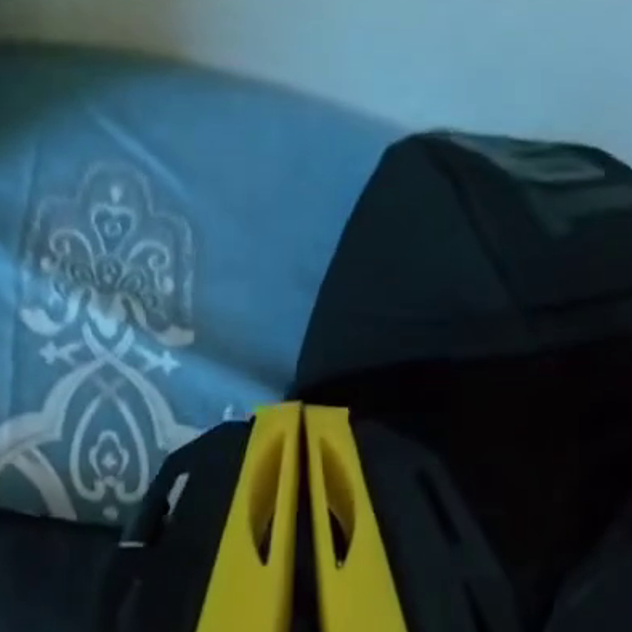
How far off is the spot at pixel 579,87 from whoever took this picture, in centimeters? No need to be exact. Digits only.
38

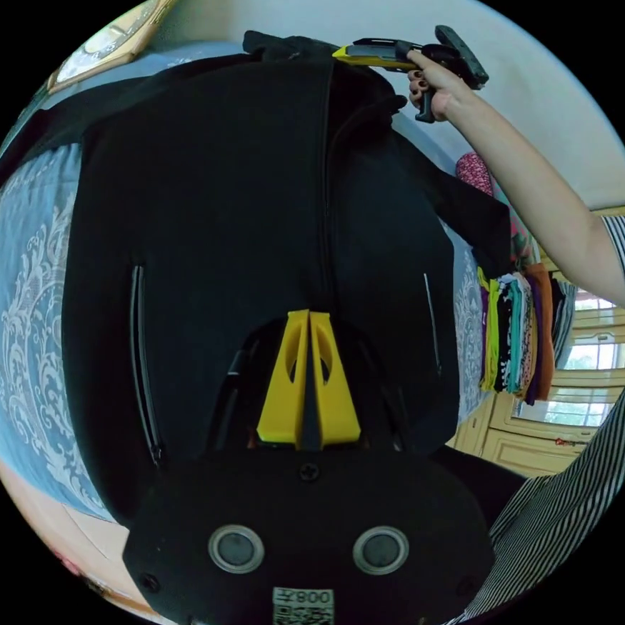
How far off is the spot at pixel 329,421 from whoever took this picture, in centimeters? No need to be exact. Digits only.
7

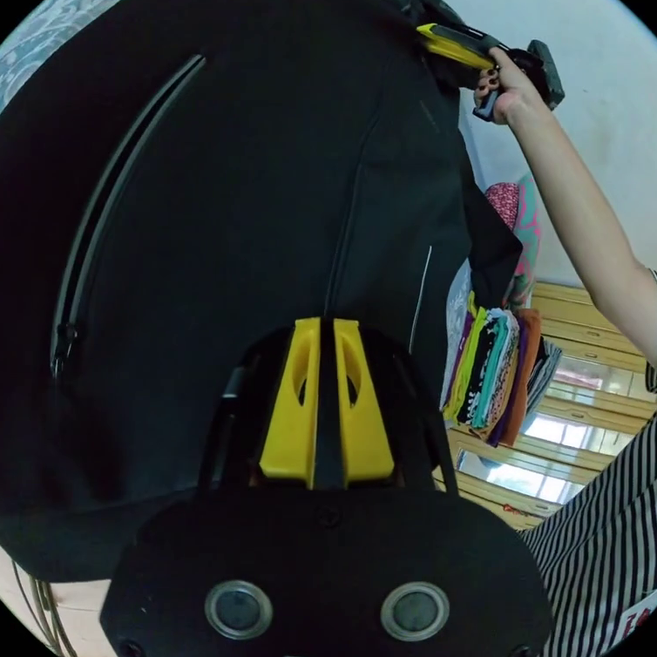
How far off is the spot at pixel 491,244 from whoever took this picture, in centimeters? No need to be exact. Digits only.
60

